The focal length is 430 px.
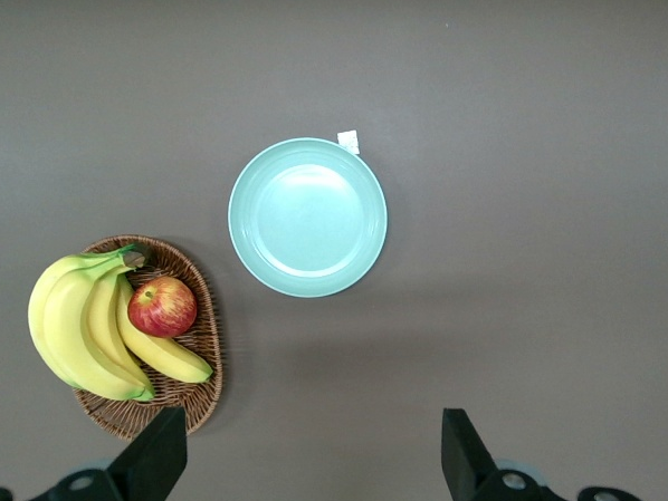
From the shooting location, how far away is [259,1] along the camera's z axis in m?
0.539

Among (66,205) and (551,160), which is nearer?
(551,160)

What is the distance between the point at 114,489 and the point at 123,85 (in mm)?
575

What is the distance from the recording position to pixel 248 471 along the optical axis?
1.982 ft

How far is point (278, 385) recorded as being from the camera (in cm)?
58.8

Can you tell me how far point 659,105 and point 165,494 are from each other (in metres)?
0.648

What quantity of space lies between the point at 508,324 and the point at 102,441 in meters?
0.587

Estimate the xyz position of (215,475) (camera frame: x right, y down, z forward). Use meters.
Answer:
(-0.168, 0.319, 0.608)

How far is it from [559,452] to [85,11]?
84.8 cm

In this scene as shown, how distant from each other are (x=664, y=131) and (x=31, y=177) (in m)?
0.815

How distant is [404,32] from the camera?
0.531 m

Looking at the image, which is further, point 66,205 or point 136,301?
point 66,205

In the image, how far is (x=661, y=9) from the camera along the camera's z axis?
510mm

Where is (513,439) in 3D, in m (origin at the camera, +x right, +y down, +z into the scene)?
(0.243, 0.256, 0.575)

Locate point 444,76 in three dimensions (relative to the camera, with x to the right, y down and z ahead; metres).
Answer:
(0.137, -0.216, 0.534)

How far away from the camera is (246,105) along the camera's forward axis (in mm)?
553

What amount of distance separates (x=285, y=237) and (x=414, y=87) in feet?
0.815

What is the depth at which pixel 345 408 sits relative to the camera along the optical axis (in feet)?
1.921

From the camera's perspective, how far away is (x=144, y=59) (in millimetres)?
555

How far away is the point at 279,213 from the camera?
557 millimetres

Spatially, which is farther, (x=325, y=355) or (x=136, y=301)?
(x=325, y=355)
